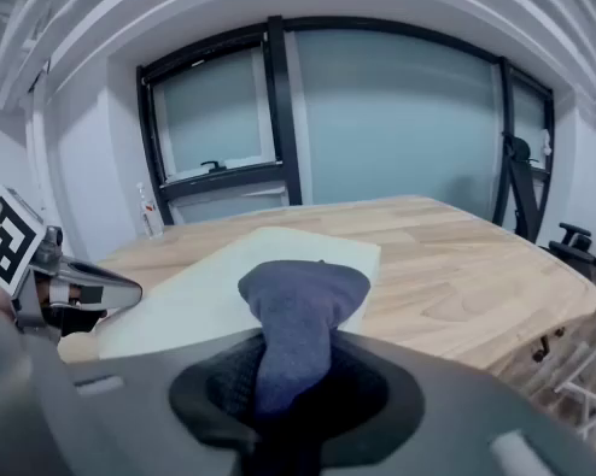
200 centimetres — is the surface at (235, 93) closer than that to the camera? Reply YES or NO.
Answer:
YES
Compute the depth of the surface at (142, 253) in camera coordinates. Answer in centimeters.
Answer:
50.6 centimetres
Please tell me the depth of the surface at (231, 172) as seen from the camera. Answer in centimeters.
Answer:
103.4 centimetres
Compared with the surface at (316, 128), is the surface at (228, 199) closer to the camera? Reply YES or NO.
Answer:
NO
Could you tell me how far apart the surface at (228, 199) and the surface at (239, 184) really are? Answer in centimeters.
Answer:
14.7 centimetres
